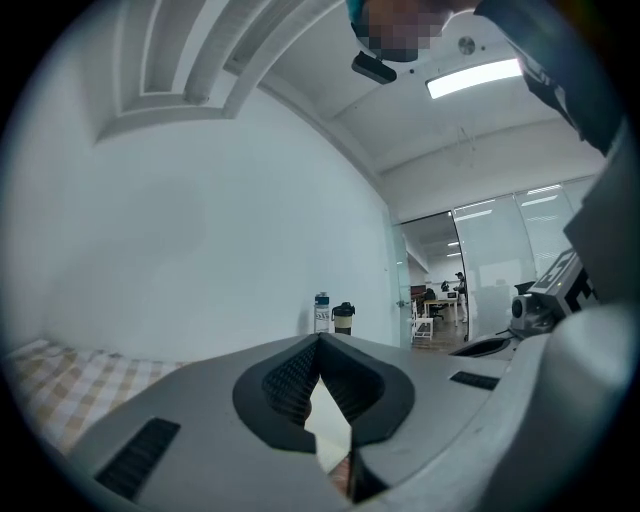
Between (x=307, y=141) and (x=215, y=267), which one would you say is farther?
(x=307, y=141)

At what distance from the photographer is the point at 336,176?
51.30 inches

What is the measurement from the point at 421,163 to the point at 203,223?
3.742 m

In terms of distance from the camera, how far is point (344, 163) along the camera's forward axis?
1.512 metres

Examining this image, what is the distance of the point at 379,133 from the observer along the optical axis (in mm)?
2158

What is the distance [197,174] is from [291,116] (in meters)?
1.022

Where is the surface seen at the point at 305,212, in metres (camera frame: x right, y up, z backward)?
(-0.090, 0.263, -0.898)

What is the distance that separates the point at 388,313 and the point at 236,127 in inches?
83.29

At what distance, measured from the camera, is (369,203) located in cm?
180.6

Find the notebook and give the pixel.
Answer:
[330, 421]

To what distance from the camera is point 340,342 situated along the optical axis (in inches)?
3.33

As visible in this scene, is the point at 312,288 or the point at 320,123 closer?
the point at 312,288

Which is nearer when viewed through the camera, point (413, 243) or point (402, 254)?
point (402, 254)

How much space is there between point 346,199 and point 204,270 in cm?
124.4

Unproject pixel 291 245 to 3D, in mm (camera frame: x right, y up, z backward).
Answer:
(-150, 51, -772)

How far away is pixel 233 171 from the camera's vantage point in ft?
1.928

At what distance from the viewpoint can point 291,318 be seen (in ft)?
2.245

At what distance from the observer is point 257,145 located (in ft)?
2.314
